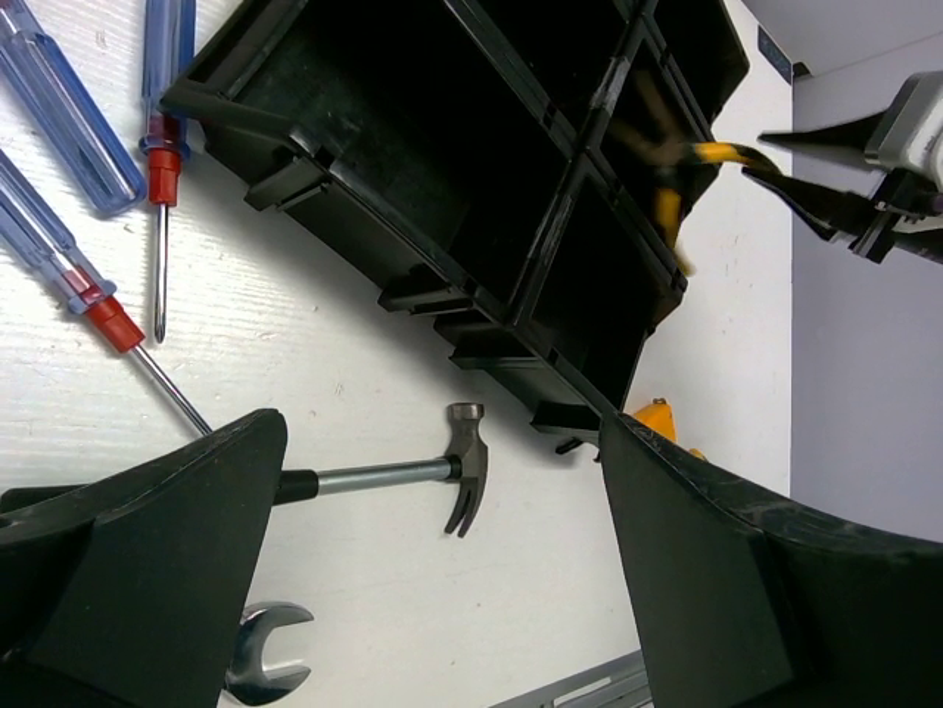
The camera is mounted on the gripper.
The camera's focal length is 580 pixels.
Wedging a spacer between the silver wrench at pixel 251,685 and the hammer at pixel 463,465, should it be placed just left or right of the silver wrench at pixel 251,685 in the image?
Right.
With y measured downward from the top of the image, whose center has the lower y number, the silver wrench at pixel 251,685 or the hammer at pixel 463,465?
The hammer.
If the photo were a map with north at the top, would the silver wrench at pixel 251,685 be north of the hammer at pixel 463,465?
No.
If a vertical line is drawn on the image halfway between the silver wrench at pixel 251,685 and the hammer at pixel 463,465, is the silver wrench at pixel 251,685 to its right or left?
Left.
